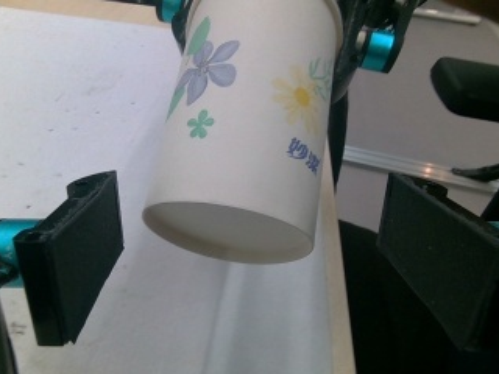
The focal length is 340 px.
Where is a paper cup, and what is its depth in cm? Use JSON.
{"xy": [233, 200], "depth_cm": 9.4}
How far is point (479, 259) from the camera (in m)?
0.063
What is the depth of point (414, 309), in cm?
30.1
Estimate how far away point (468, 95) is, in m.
0.288
